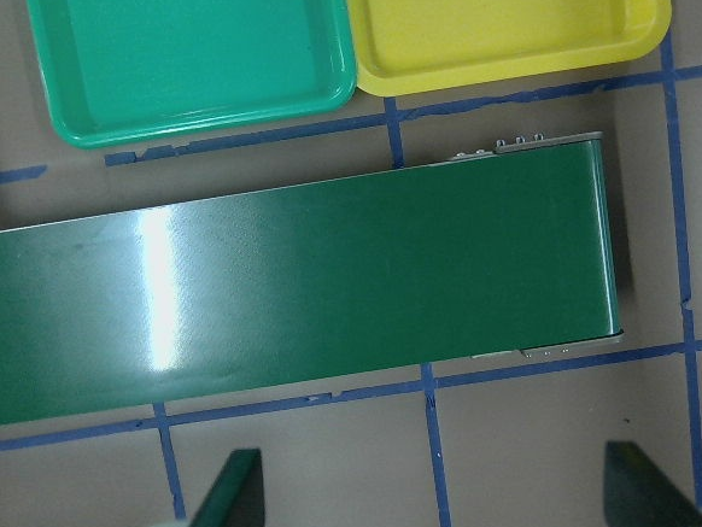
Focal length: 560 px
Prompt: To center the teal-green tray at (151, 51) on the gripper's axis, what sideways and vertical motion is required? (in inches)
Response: left 8.3 inches, then up 7.6 inches

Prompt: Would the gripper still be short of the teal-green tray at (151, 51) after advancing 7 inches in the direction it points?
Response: yes

